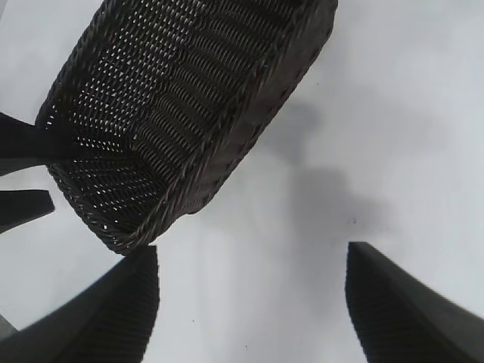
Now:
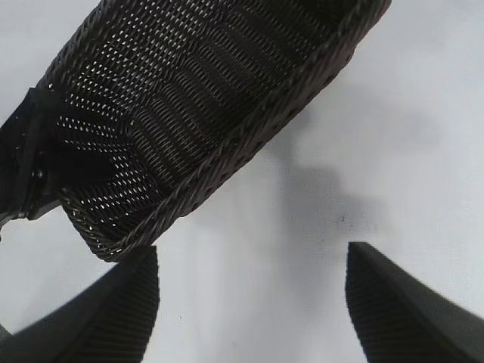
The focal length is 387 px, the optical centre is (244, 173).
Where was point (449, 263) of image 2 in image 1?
[458, 264]
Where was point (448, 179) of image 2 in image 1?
[455, 180]
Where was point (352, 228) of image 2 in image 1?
[362, 230]
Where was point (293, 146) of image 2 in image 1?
[300, 149]
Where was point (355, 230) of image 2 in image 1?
[365, 232]
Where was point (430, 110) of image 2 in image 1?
[436, 110]
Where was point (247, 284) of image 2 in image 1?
[257, 287]
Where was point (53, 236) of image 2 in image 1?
[66, 241]
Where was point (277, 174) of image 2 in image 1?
[284, 177]
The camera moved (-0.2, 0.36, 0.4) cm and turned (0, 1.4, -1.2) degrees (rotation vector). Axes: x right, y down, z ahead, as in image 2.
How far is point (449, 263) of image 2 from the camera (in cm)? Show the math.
Same point in image 1: (458, 264)
Lens distortion: small
Without the rotation = (458, 264) rotated by (0, -1.4, 1.2) degrees = (444, 267)
Shift in x = 444 - 449 = -5 px, too small to triangulate
Estimated depth ≈ 26.9 cm
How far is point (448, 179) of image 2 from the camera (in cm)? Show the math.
Same point in image 1: (455, 180)
Lens distortion: small
Without the rotation = (455, 180) rotated by (0, -1.4, 1.2) degrees = (443, 184)
Shift in x = 443 - 448 = -5 px, too small to triangulate
Estimated depth ≈ 28.0 cm
